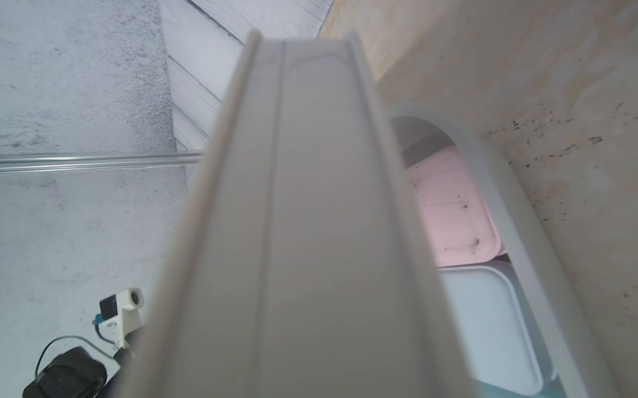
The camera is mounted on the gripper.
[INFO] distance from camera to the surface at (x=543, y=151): 20.5 centimetres
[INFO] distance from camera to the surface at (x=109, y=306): 31.5 centimetres
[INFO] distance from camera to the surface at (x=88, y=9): 32.2 centimetres
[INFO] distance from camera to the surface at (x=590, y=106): 18.2 centimetres
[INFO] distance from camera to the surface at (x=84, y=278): 52.8 centimetres
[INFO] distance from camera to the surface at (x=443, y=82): 26.8 centimetres
